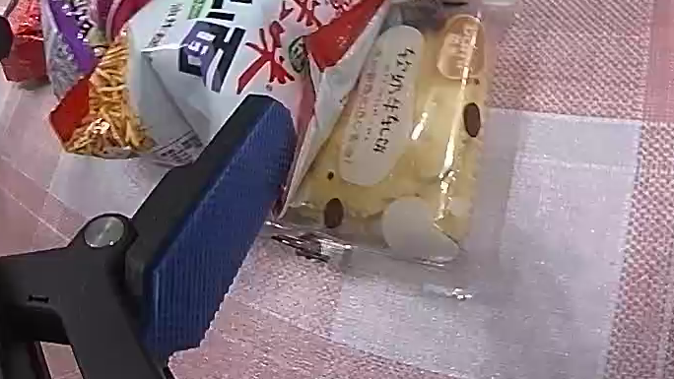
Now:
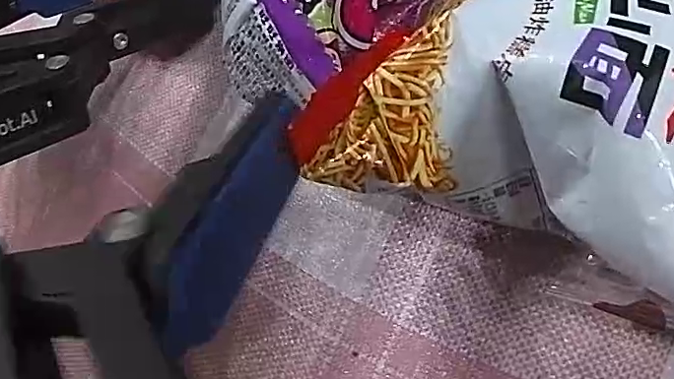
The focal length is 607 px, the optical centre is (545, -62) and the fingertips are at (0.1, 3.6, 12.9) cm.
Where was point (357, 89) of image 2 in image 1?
[88, 84]
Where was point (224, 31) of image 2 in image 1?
[47, 58]
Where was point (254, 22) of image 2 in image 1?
[58, 46]
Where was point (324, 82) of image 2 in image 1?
[79, 83]
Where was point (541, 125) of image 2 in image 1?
[178, 93]
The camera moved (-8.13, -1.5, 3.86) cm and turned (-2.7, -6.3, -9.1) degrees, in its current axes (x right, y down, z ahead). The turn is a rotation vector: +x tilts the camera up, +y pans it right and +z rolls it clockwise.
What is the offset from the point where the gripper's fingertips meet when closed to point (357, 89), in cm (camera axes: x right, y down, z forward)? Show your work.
In image 1: (88, 84)
Lens distortion: too large to triangulate
Estimated depth ~ 11.0 cm
Right of the camera ~ -3.6 cm
Down from the camera ~ 2.9 cm
Offset = (right, down, depth) - fingertips = (-3.6, 2.9, 11.0) - (0.1, 3.6, 12.9) = (-3.7, -0.7, -1.9) cm
If I closed now, would that point be between the fingertips? maybe
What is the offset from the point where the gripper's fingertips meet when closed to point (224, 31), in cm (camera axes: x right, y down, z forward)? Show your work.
In image 1: (47, 58)
Lens distortion: too large to triangulate
Estimated depth ~ 13.9 cm
Right of the camera ~ -8.3 cm
Down from the camera ~ 2.4 cm
Offset = (right, down, depth) - fingertips = (-8.3, 2.4, 13.9) - (0.1, 3.6, 12.9) = (-8.4, -1.2, 1.0) cm
If I closed now, would that point be between the fingertips? no
